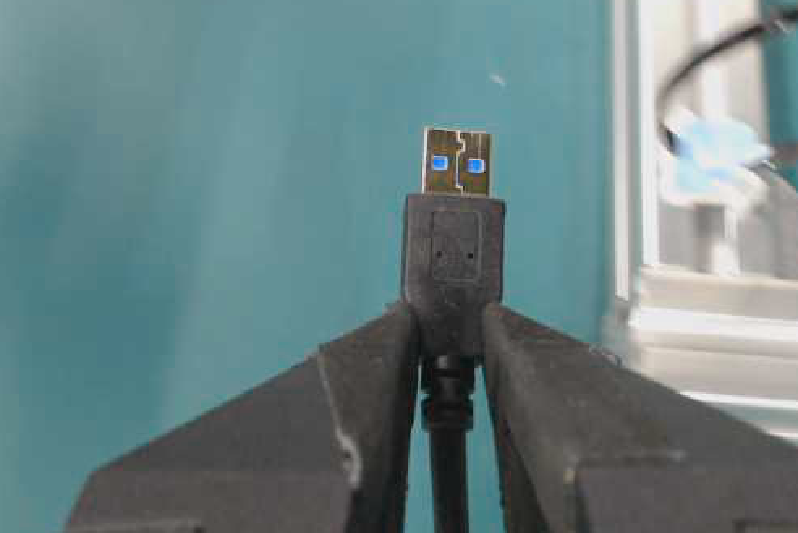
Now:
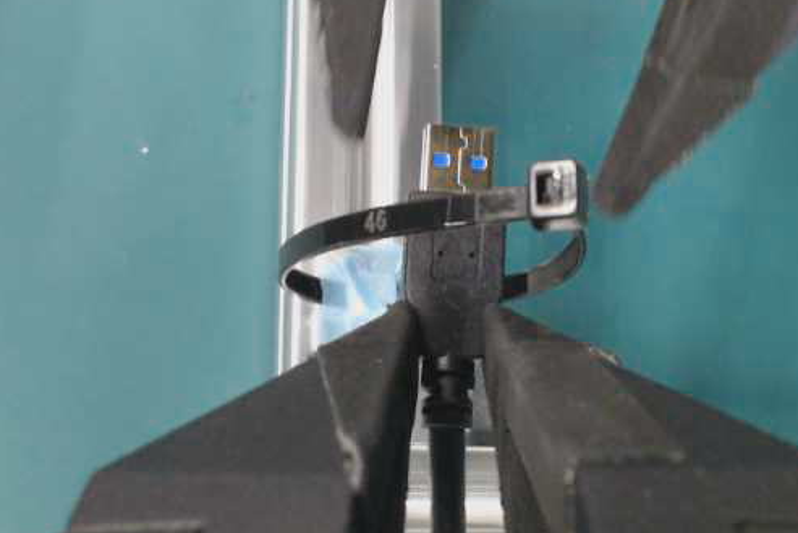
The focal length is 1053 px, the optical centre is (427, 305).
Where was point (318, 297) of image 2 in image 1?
[674, 148]
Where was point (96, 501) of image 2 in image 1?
on the gripper
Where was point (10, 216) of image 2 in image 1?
[393, 123]
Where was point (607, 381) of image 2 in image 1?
on the gripper
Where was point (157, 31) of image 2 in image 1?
out of view
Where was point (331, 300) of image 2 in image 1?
[682, 154]
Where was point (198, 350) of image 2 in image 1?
[545, 231]
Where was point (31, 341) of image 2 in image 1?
hidden
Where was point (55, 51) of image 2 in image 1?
[425, 5]
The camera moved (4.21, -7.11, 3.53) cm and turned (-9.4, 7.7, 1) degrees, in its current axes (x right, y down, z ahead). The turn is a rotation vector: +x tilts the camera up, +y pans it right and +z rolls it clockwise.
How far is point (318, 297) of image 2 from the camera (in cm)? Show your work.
Match in image 1: (674, 148)
Lens distortion: small
With the camera's turn undone = (674, 148) rotated by (9.4, -7.7, -1) degrees = (530, -32)
Shift in y = -32 − 297 = -329 px
Pixels from centre = -32 − 305 = -337 px
Depth = (focal length × move down − pixels from centre × move ahead) ÷ shift = (1053 × (-7.11) − (-337) × 3.53) ÷ (-329) = (-7486.83 − (-1189.61)) ÷ (-329) = -6297.22 ÷ (-329) = 19.1 cm
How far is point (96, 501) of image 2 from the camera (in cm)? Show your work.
Match in image 1: it moves with the camera, so can't triangulate
Depth ≈ 7.6 cm
